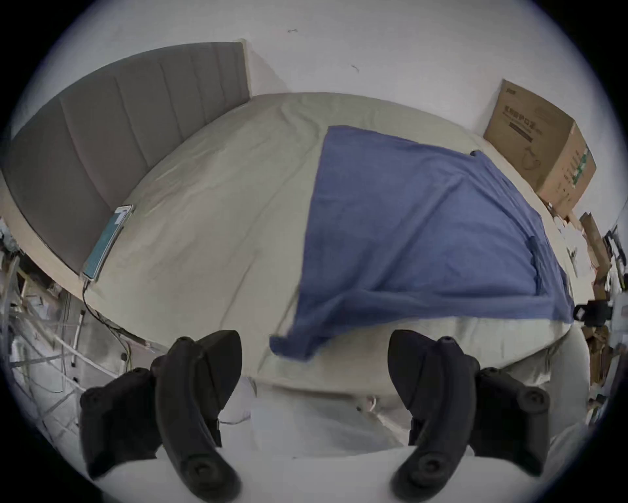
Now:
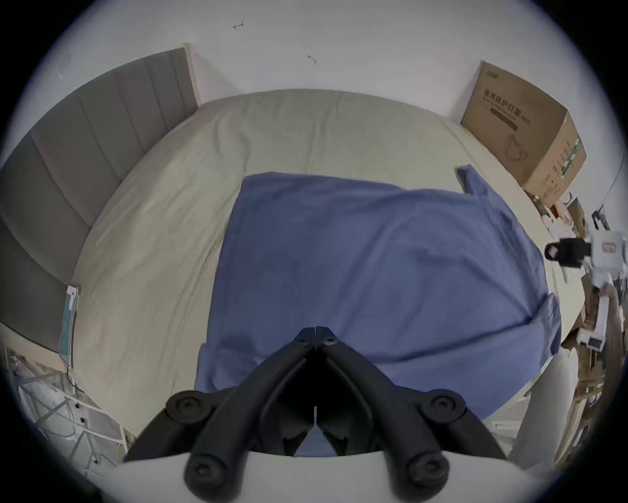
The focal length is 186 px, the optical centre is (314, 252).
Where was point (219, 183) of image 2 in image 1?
[296, 142]
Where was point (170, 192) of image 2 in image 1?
[249, 144]
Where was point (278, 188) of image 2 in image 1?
[347, 150]
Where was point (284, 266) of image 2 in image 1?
[361, 190]
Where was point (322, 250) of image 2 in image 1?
[386, 186]
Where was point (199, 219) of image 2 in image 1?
[284, 159]
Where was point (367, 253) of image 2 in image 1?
[417, 193]
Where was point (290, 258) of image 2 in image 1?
[364, 187]
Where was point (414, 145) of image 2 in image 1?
[443, 143]
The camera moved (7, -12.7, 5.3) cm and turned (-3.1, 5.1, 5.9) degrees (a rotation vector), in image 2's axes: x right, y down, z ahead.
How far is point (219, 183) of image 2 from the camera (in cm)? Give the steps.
In image 1: (296, 142)
Lens distortion: too large to triangulate
Depth ≈ 27.6 cm
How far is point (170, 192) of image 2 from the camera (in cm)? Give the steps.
In image 1: (249, 144)
Lens distortion: too large to triangulate
Depth ≈ 27.0 cm
